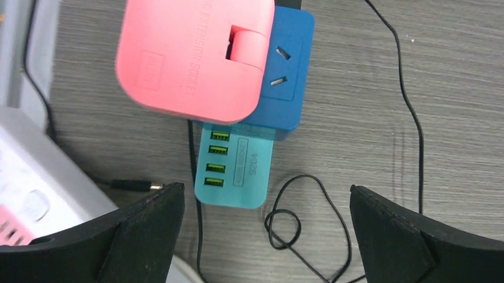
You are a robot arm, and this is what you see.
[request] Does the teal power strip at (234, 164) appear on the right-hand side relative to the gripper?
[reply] no
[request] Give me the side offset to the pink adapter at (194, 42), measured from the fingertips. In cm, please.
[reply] left 2.8 centimetres
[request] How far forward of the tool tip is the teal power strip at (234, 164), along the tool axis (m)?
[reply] approx. 0.035 metres
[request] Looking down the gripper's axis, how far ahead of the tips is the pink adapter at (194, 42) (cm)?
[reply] approx. 2.3 centimetres
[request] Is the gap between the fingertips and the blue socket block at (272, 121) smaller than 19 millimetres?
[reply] no
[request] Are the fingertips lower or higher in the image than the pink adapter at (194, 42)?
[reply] lower
